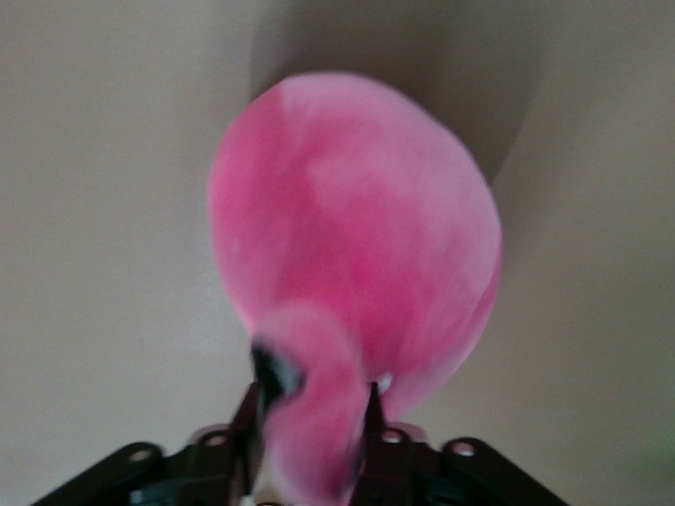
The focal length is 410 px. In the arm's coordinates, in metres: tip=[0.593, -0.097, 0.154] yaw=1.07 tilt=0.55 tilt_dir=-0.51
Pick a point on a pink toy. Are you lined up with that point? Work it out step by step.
Pink toy: pixel (354, 221)
Where the gripper would land: (322, 204)
Error right in the image ≈ 0.018 m
Error up in the image ≈ 0.059 m (measured parallel to the ground, though from here the point appears below the landing spot)
Image right, in the arm's axes = (cos(yaw), sin(yaw)) = (cos(1.07), sin(1.07)) = (0.480, 0.877)
Image up, in the arm's axes = (-sin(yaw), cos(yaw)) = (-0.877, 0.480)
Move = error right · image right + error up · image up = 0.018 · (0.480, 0.877) + 0.059 · (-0.877, 0.480) = (-0.043, 0.044) m
Target = tip + move = (0.593, -0.097) + (-0.043, 0.044) = (0.550, -0.053) m
Distance to move = √((-0.043)² + 0.044²) = 0.062 m
Lined up (within 0.02 m)? 0.062 ≥ 0.02, so no
